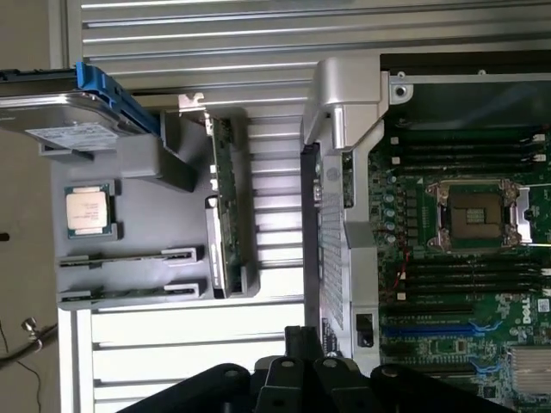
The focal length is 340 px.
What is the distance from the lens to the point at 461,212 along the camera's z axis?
1.156ft

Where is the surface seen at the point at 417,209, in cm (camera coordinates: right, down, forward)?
(15.0, -0.1, 35.4)

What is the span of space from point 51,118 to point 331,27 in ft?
0.98

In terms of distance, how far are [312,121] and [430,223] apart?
18.7cm

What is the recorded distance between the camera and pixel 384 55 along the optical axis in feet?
0.68

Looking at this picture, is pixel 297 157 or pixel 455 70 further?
pixel 297 157

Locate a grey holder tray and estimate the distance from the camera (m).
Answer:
(129, 172), 0.231 m

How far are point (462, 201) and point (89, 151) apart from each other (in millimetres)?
398

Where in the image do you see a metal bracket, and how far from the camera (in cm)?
[191, 101], 24.2 cm

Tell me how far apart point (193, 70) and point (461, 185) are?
318 millimetres

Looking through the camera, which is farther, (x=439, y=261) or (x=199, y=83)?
(x=199, y=83)

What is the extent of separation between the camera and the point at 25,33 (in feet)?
4.16

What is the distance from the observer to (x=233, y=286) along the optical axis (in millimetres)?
313

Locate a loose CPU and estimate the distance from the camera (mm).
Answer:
(88, 211), 353 mm

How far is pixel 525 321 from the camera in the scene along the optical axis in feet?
1.14

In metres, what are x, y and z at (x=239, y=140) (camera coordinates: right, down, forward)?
(-0.039, -0.077, 0.374)

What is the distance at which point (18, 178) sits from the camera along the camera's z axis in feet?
4.03

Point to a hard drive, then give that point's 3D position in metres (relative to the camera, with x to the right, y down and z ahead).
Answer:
[69,120], at (-0.158, -0.069, 0.258)

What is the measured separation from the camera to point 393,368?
0.340 ft

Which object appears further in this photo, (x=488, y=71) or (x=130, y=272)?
(x=130, y=272)

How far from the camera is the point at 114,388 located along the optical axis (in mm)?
369
